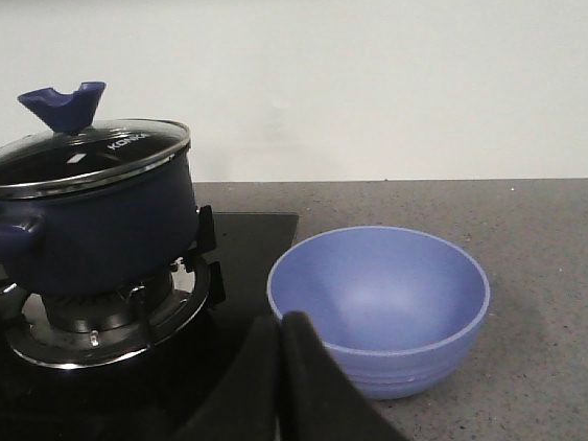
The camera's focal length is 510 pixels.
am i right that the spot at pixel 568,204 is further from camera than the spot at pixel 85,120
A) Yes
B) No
A) Yes
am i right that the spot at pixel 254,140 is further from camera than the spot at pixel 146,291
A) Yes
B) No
A) Yes
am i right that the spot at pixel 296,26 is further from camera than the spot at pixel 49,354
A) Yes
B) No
A) Yes
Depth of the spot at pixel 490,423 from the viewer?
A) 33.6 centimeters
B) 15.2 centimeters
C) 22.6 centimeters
A) 33.6 centimeters
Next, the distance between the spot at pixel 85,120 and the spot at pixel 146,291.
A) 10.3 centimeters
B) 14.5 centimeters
B) 14.5 centimeters
